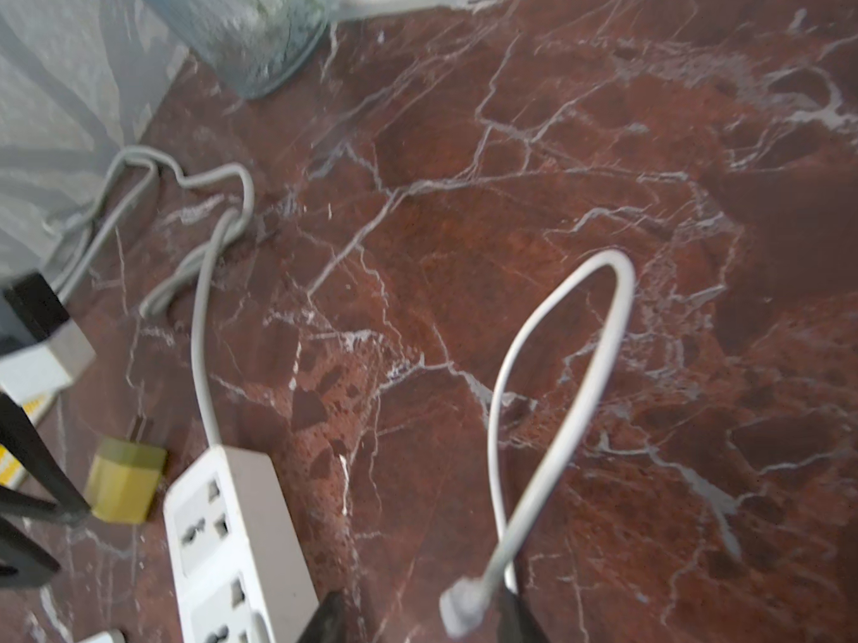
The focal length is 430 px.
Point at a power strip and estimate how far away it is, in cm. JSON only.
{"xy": [245, 592], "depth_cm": 17.9}
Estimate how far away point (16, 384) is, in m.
0.19
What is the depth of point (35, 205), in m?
0.50
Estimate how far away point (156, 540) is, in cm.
26.7
